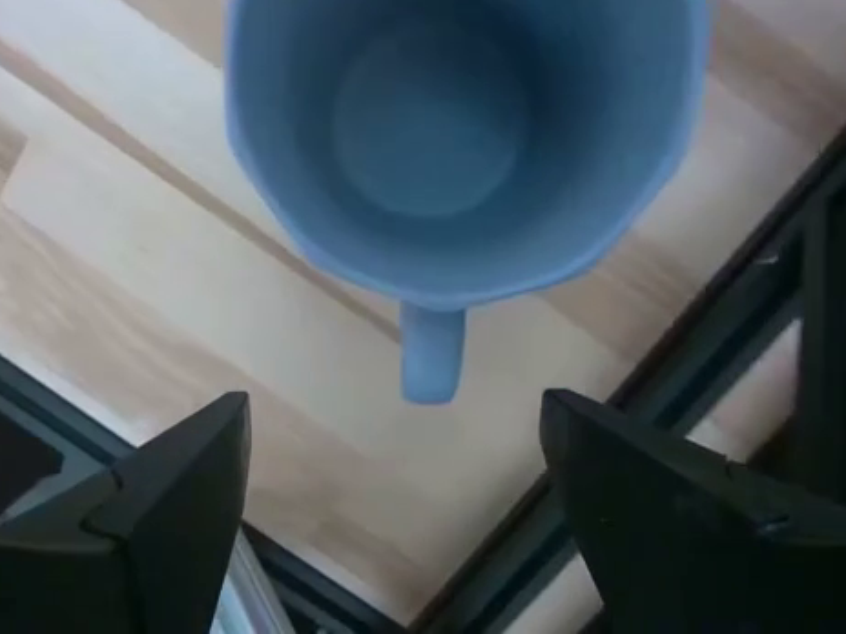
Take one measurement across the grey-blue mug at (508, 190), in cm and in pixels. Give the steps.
Actual span ≈ 7.4 cm
Opposite edges: (257, 190), (657, 190)
Span in pixels = 657 - 257 = 400 px
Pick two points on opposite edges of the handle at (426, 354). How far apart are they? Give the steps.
Actual span ≈ 1.3 cm
Opposite edges: (403, 354), (462, 354)
Span in pixels = 462 - 403 = 59 px
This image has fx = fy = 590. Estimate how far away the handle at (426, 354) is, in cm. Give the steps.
Depth = focal length * actual span / span in pixels = 590 * 1.3 / 59 = 13.0 cm
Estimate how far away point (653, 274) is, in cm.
20.5
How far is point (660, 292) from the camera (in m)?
0.21
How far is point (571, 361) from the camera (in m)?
0.21
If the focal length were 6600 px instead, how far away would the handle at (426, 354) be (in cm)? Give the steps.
Depth = focal length * actual span / span in pixels = 6600 * 1.3 / 59 = 145.4 cm
